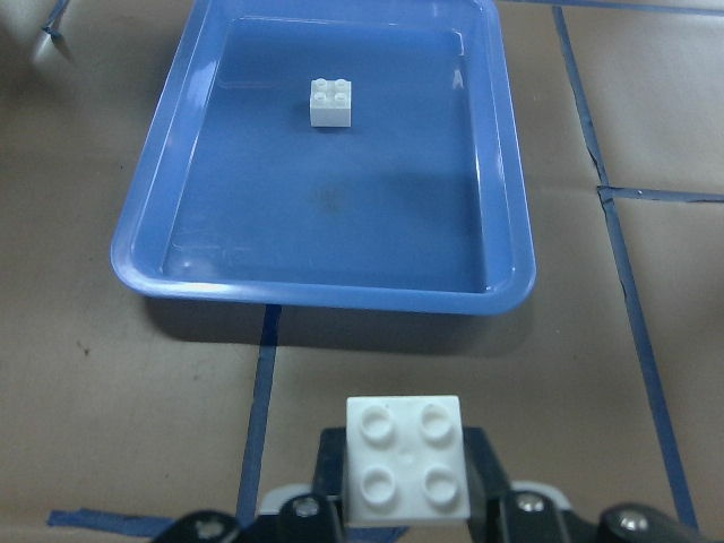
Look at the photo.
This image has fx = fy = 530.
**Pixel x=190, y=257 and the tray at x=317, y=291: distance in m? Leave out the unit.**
0.102

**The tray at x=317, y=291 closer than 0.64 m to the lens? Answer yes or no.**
Yes.

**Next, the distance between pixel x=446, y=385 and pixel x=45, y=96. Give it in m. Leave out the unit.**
0.396

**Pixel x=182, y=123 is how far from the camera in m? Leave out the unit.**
0.402

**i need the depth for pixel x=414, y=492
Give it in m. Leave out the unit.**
0.135

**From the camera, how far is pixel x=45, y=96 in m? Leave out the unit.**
0.433

